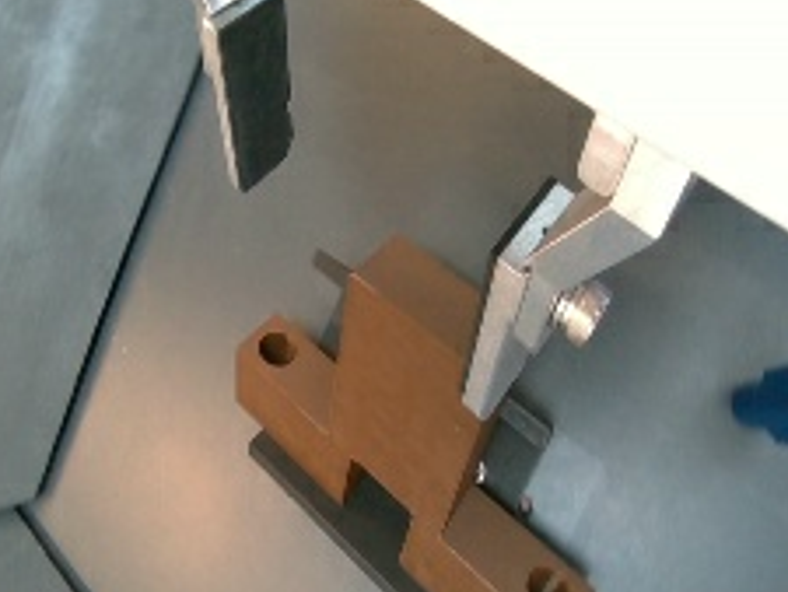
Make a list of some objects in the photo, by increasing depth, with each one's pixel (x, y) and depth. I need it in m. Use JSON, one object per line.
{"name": "brown plastic block", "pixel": [401, 415], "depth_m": 0.213}
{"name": "brown plastic block", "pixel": [285, 380], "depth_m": 0.264}

